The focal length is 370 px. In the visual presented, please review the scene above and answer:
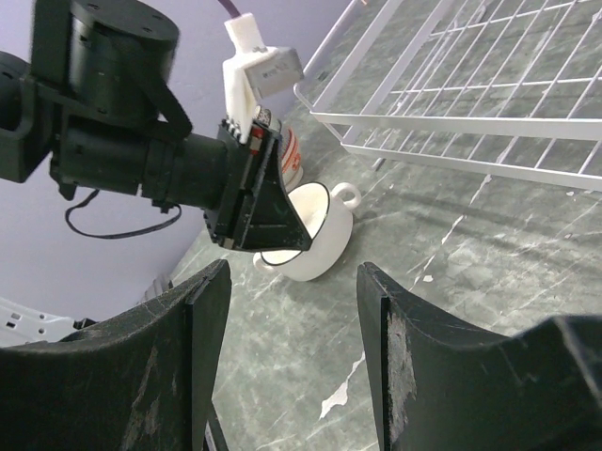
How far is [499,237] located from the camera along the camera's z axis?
0.288 metres

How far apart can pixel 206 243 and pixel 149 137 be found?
47.1cm

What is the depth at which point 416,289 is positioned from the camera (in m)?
0.317

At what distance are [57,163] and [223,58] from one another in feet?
1.754

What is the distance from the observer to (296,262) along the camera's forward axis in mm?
377

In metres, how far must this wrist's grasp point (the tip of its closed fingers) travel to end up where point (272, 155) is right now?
0.156

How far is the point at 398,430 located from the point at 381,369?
18 mm

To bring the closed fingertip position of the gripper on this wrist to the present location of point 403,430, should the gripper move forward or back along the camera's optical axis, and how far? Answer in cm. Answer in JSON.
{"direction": "back", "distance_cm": 6.9}

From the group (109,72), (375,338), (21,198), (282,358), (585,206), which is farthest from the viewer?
(21,198)

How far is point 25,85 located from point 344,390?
31.1 cm

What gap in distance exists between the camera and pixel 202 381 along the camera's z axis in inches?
4.25

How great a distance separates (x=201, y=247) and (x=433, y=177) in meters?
0.469

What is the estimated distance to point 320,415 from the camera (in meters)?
0.318

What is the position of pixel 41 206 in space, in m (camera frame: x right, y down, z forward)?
(-0.463, -0.029, 0.636)

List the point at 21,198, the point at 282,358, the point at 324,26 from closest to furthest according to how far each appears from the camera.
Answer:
the point at 282,358 < the point at 21,198 < the point at 324,26

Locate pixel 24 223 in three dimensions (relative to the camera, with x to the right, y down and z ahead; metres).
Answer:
(-0.490, 0.001, 0.633)

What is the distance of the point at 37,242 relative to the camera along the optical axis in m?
0.650

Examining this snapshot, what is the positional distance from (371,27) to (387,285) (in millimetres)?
367

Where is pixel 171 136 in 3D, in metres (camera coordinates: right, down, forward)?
(-0.090, -0.057, 0.242)

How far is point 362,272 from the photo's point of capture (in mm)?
134

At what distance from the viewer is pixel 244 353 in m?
0.438

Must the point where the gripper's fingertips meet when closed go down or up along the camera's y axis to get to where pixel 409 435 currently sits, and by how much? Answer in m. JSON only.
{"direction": "down", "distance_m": 0.028}

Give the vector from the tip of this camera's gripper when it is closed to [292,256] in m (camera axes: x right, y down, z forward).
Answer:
(-0.013, 0.018, 0.224)

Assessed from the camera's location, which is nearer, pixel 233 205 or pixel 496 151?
pixel 233 205

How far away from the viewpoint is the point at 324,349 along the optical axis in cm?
35.3

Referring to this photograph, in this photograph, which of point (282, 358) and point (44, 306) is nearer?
point (282, 358)

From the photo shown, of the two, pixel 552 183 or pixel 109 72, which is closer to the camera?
pixel 109 72
